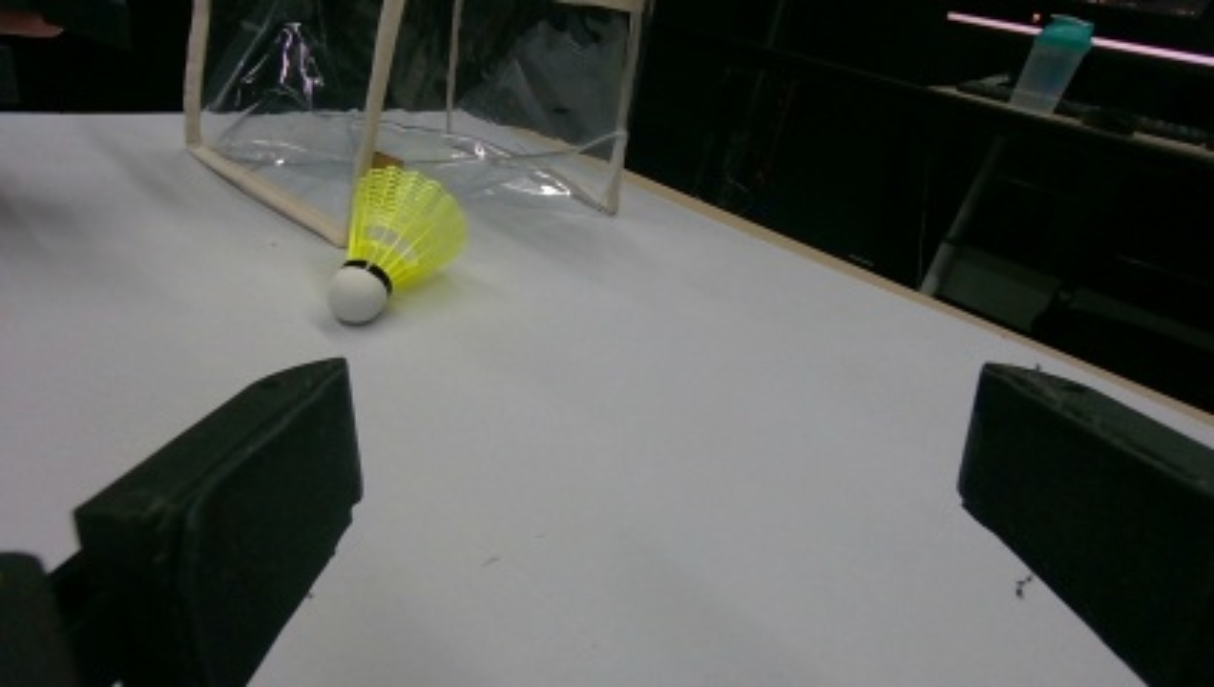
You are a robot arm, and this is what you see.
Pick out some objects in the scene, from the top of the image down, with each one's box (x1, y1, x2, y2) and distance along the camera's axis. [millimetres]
teal shaker bottle: [1011, 14, 1094, 114]; 1005 mm
yellow shuttlecock: [329, 166, 467, 323]; 312 mm

